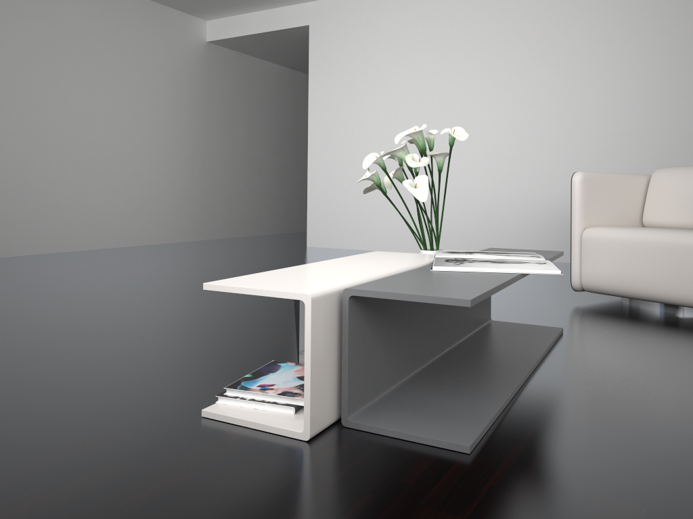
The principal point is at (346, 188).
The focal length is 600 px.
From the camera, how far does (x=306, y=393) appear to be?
1.27m

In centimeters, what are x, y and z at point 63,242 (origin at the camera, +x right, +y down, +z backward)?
(-249, 48, -525)

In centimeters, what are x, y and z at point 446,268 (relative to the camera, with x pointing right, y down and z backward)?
(28, 23, -168)

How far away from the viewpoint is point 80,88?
5393mm

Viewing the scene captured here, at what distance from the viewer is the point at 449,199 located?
5300 mm

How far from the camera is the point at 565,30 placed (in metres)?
4.82

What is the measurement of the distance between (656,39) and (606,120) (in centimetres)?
69

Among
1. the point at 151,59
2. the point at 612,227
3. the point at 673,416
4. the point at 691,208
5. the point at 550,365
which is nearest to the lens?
the point at 673,416

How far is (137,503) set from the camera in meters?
1.01

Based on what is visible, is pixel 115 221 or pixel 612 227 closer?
pixel 612 227

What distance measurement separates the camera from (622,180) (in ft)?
10.5

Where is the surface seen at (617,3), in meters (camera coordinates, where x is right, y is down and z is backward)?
(2.11, -1.44, -4.63)

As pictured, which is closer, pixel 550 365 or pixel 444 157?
pixel 550 365

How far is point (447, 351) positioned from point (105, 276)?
2569 mm

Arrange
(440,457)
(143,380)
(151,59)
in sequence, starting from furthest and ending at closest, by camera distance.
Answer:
1. (151,59)
2. (143,380)
3. (440,457)

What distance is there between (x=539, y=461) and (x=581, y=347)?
101cm

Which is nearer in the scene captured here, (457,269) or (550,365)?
(457,269)

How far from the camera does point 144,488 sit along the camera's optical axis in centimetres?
106

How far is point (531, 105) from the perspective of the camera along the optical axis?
4952mm

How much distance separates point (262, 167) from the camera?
25.2ft

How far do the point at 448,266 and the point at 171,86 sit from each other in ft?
17.3

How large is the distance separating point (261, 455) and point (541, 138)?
13.8 ft

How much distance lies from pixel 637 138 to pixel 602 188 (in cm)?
175
